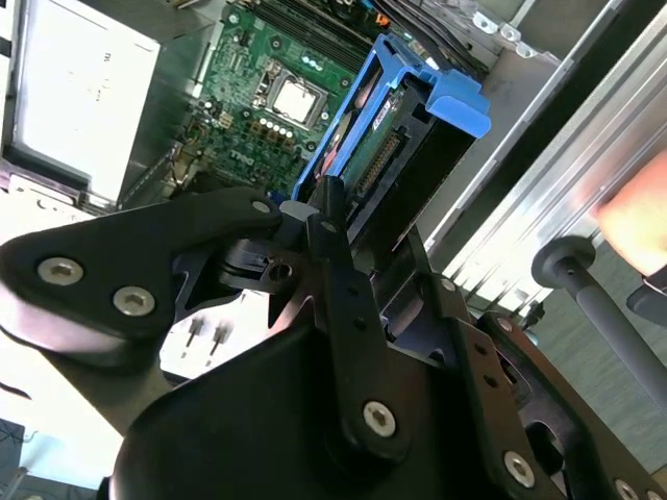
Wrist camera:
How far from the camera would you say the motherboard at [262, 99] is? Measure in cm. 41.2
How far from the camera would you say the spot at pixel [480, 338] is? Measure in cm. 9.9
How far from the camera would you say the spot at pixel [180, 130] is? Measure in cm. 43.3
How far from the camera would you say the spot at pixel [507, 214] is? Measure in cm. 50.8
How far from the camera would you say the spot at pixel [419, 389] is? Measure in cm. 8.4
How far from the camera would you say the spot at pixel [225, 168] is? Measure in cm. 45.4
